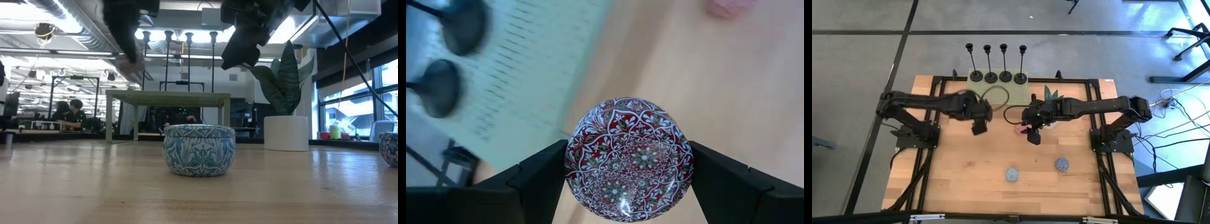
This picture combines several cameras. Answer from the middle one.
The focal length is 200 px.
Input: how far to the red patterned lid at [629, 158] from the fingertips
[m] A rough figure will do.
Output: approximately 0.02 m
